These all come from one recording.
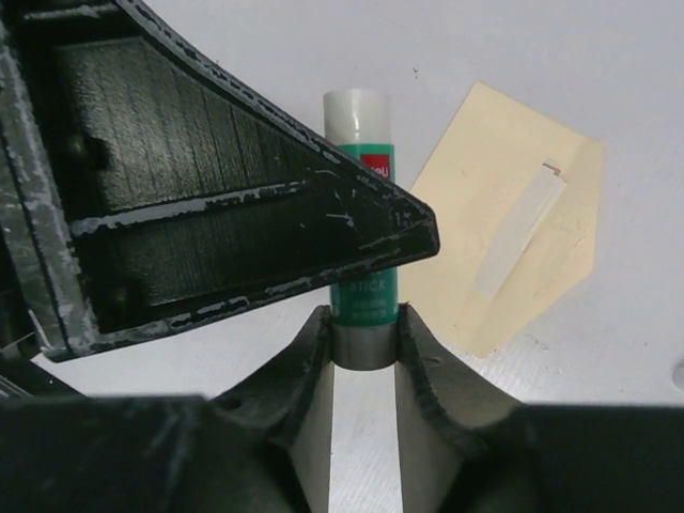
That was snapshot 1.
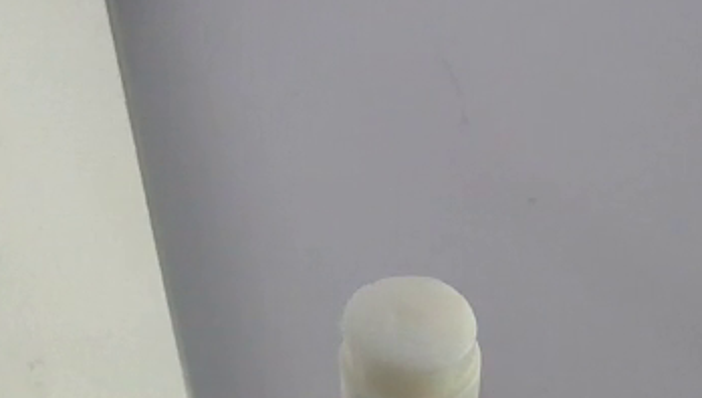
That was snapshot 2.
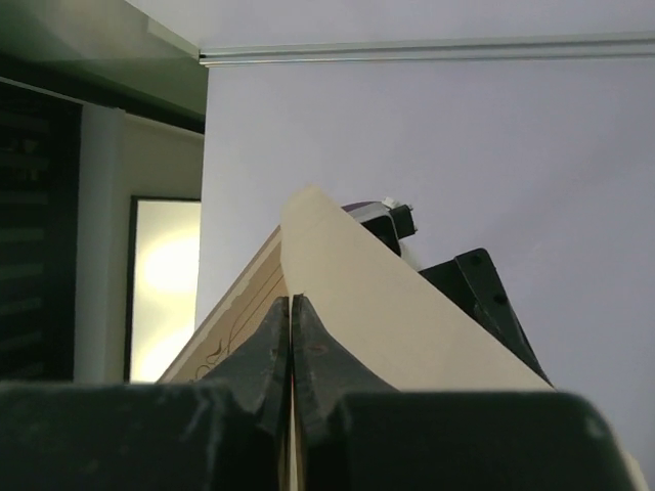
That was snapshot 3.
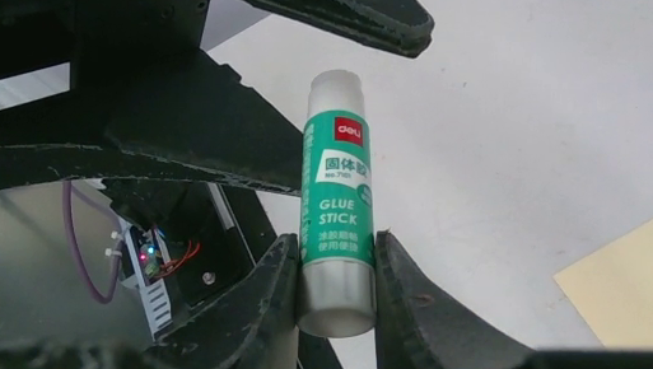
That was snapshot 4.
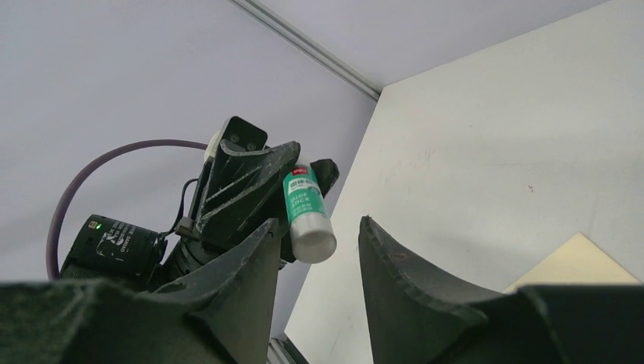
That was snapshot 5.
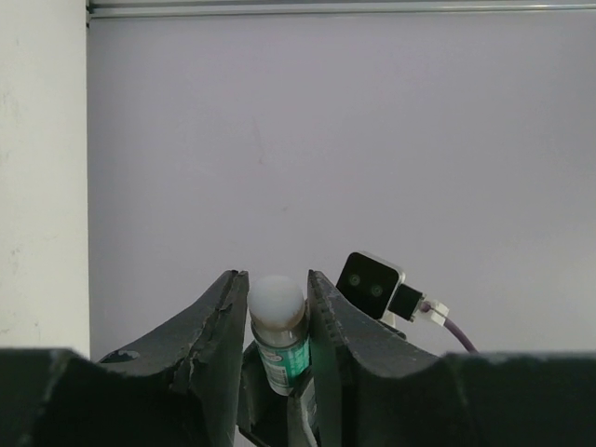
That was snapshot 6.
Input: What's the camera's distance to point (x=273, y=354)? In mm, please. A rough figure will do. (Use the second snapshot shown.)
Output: 819 mm
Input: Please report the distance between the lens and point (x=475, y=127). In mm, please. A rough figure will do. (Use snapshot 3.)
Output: 806 mm
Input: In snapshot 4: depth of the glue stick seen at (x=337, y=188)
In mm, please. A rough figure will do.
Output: 137 mm
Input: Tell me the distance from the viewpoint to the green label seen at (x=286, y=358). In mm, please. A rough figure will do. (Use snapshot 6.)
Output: 122 mm
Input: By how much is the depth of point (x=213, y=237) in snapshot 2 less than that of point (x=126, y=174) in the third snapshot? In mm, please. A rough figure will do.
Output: 1335 mm
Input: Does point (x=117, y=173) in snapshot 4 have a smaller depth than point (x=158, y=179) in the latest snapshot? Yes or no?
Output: Yes
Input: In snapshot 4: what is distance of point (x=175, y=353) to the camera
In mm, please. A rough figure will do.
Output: 72 mm
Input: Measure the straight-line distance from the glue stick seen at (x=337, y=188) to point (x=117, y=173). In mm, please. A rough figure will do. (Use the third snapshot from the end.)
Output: 76 mm
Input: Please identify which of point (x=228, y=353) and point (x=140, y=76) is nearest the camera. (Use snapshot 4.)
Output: Point (x=228, y=353)
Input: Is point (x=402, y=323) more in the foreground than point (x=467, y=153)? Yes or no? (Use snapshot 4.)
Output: Yes
